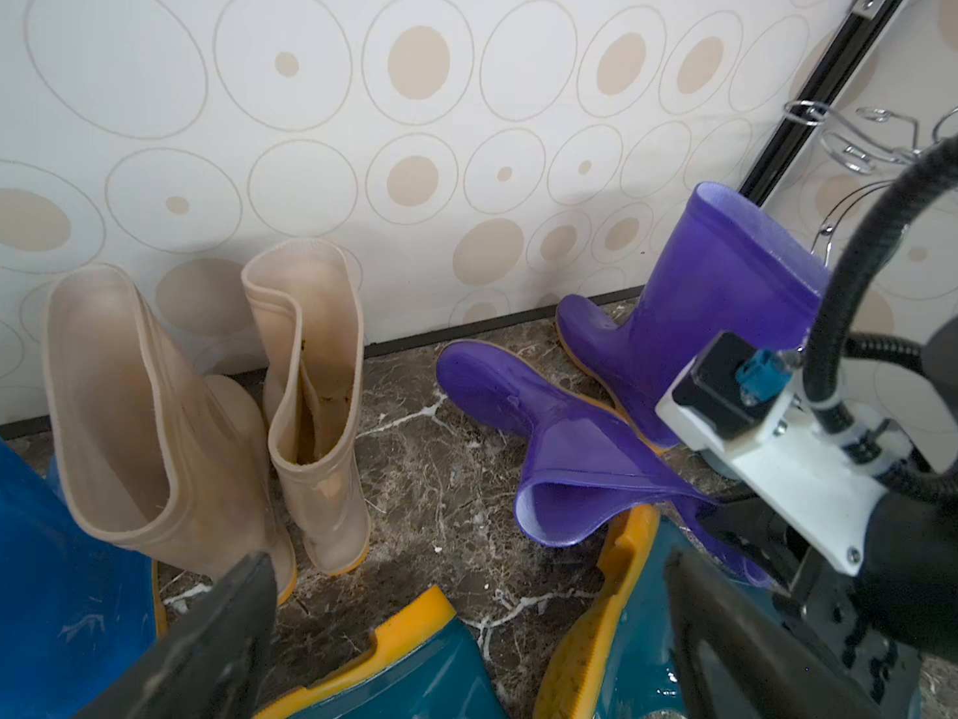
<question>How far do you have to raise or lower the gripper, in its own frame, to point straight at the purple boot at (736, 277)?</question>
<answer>down: 4.8 centimeters</answer>
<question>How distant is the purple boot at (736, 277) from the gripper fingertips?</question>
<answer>37.9 centimeters</answer>
